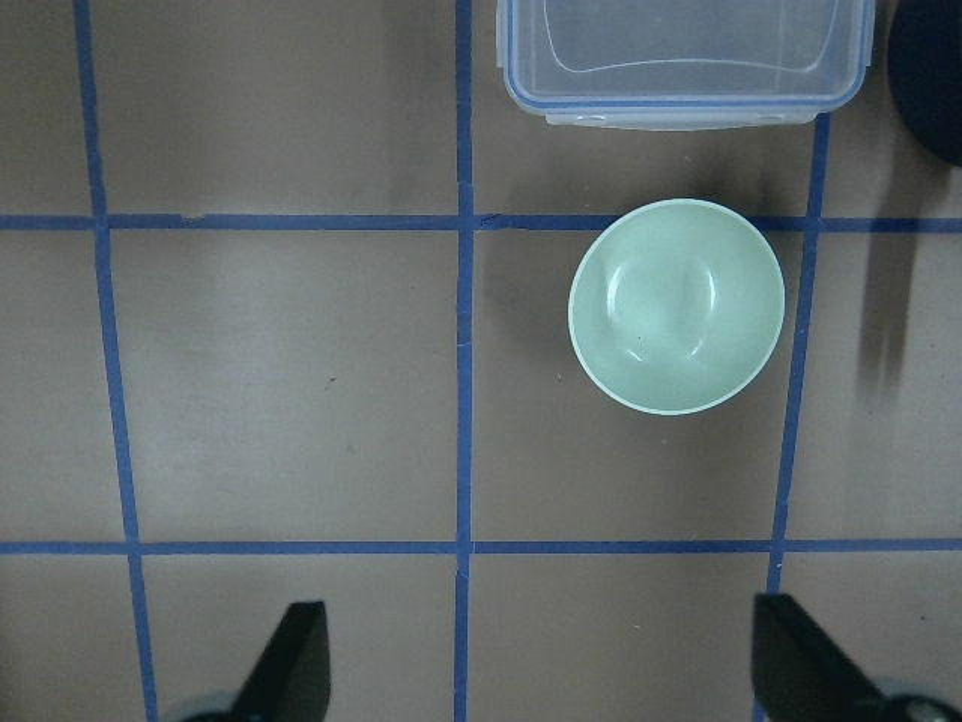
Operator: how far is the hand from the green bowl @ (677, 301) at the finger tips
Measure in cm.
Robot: About 35.6 centimeters.
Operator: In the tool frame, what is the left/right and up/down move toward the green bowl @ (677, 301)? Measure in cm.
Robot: 12.0 centimeters to the right, then 6.3 centimeters up.
